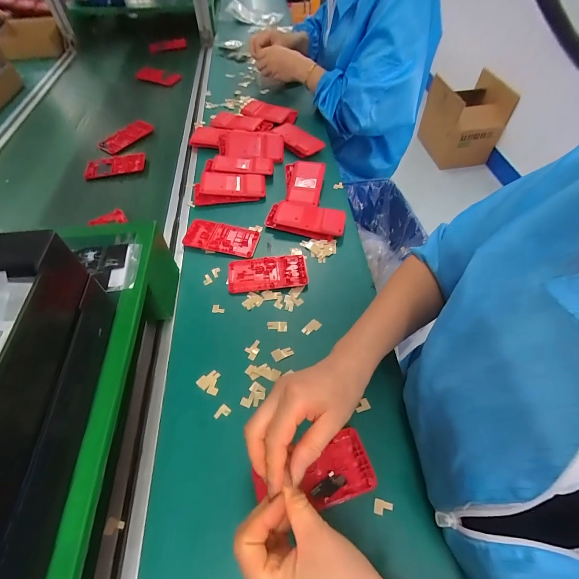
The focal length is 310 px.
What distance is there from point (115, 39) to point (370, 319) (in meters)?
1.420

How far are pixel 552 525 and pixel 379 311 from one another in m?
0.216

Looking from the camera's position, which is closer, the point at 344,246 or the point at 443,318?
the point at 443,318

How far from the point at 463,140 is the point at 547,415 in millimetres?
1785

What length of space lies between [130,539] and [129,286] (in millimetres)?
254

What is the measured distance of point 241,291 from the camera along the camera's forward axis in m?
0.463

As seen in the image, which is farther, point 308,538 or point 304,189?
point 304,189

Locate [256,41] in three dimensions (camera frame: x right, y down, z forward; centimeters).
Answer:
(-9.0, -66.8, 83.1)

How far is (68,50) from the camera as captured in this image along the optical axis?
3.297ft

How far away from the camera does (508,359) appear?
0.228m

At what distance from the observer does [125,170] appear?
63.9 centimetres

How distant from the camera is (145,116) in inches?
43.56

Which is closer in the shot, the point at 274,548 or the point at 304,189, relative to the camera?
the point at 274,548

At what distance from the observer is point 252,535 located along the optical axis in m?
0.208

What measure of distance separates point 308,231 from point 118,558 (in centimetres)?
46.9

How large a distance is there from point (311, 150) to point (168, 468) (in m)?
0.714

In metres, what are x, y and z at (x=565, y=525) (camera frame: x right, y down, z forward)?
(0.154, 0.131, 0.172)

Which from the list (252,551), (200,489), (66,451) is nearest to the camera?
(252,551)

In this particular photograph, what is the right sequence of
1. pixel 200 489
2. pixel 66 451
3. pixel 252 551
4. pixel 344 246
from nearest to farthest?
pixel 252 551
pixel 66 451
pixel 344 246
pixel 200 489

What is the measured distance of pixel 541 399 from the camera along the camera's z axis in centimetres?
20.5

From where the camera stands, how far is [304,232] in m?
0.527

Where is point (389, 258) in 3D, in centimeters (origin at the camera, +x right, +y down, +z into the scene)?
(26.0, -8.1, 80.1)

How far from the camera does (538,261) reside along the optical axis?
21.7cm
